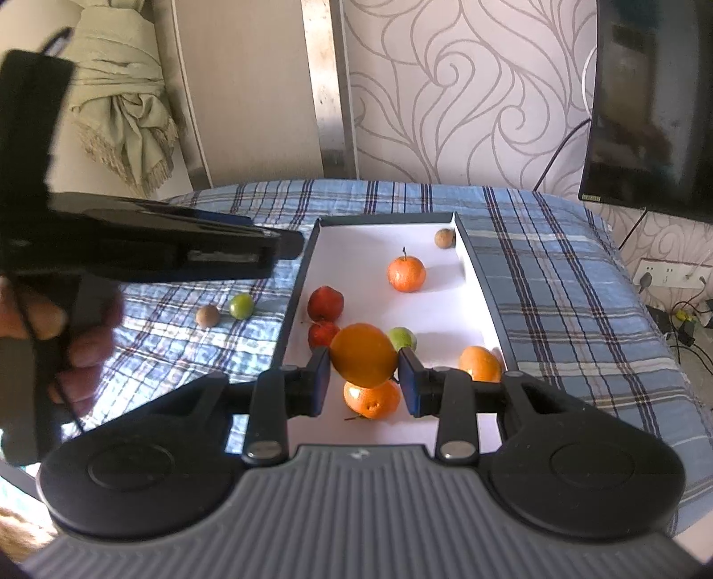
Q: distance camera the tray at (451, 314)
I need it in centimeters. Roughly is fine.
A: Approx. 31 cm.
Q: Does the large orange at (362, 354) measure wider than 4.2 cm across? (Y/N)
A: N.
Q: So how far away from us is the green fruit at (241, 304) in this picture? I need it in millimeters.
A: Approx. 317 mm.
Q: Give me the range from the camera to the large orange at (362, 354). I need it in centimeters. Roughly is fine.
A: Approx. 13 cm.
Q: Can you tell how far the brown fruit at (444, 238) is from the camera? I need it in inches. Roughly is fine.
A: Approx. 15 in.
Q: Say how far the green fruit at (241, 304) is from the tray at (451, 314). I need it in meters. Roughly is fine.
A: Approx. 0.21 m.
